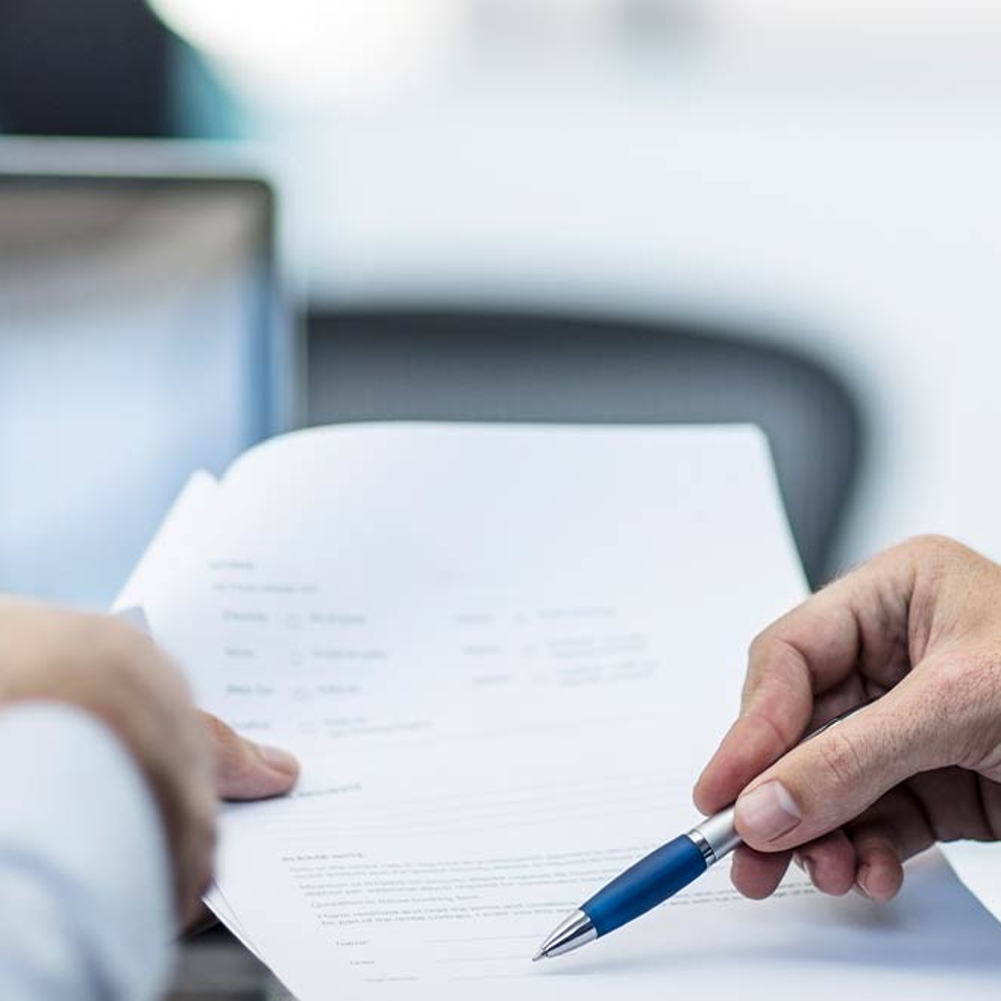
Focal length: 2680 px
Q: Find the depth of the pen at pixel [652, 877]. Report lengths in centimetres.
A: The camera is 77.5 centimeters from the pen at pixel [652, 877].
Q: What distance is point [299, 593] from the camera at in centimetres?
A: Maybe 88.9 centimeters.
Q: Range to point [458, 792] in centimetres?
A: Its depth is about 83.8 centimeters.
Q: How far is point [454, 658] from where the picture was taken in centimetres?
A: Close to 89.4 centimeters.
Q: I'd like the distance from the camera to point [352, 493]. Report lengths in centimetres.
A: Maybe 91.1 centimeters.
